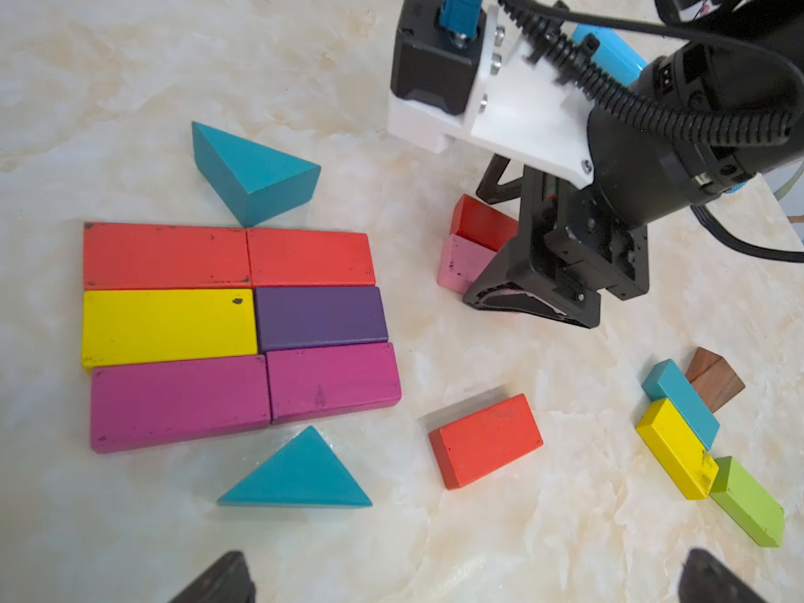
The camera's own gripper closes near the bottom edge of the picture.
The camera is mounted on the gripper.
Relative to my fingers, the teal wedge at (255, 169) is on my left.
The flat slab at (241, 327) is positioned to the gripper's left.
Counting only the direction the gripper points, the loose red brick at (484, 442) is ahead of the jaw tips by 5 inches.
